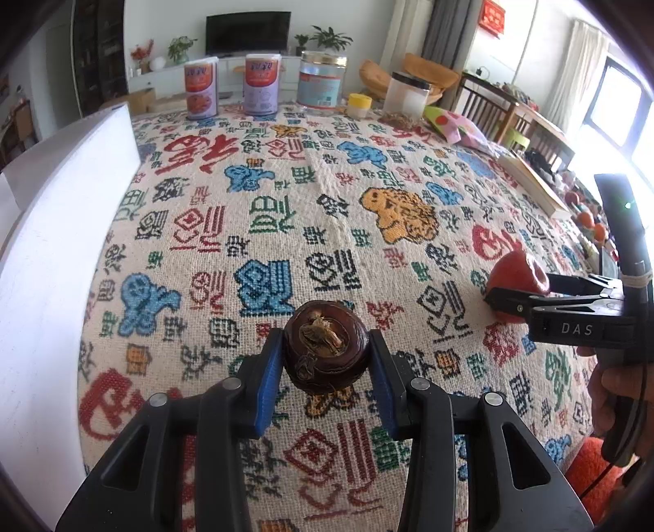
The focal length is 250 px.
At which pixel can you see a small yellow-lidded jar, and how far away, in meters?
(359,104), 0.412 meters

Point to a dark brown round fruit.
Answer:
(323,348)

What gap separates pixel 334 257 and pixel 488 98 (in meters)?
2.45

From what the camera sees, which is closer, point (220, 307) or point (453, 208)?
point (220, 307)

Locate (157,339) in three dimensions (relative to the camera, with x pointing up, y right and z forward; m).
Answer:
(-0.049, -0.118, 0.146)

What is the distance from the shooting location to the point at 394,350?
17.0 centimetres

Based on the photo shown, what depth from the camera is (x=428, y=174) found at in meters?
0.34

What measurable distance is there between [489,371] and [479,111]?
2.36 metres

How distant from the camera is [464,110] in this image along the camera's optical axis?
171.2 centimetres

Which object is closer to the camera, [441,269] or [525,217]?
[441,269]

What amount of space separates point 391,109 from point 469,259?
37.6cm

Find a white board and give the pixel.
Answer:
(53, 246)

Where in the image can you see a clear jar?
(321,80)

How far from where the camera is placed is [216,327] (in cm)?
16.1

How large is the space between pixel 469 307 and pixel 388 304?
0.270ft

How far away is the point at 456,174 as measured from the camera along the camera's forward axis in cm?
35.8

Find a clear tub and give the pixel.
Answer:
(409, 96)

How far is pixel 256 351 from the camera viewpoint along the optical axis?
157 millimetres

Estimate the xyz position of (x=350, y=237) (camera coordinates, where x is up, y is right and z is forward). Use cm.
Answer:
(3.1, 2.5, 22.9)

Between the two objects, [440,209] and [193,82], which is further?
[193,82]

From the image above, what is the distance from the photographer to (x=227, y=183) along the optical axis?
0.841 ft

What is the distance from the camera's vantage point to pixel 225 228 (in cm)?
21.7
